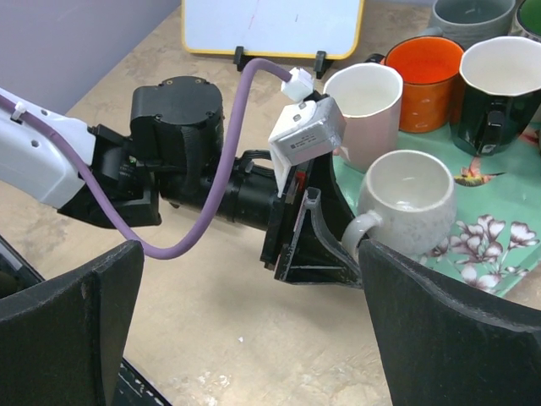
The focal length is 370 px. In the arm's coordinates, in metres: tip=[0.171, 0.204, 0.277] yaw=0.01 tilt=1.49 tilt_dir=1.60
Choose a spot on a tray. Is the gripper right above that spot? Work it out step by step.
Tray: pixel (515, 203)
Spot straight below the gripper: (326, 368)
Error right in the image ≈ 0.224 m
Error up in the image ≈ 0.155 m
Image right, in the arm's axes = (cos(yaw), sin(yaw)) = (cos(0.01), sin(0.01)) = (1.000, 0.010)
Image up, in the arm's axes = (-sin(yaw), cos(yaw)) = (-0.010, 1.000)
Move = error right * image right + error up * image up = 0.224 * (1.000, 0.010) + 0.155 * (-0.010, 1.000) = (0.222, 0.157) m
Goal = tip + move = (0.171, 0.204) + (0.222, 0.157) = (0.393, 0.361) m
Distance to move = sqrt(0.222^2 + 0.157^2) = 0.272 m
Lined up (within 0.02 m)? 0.272 >= 0.02, so no
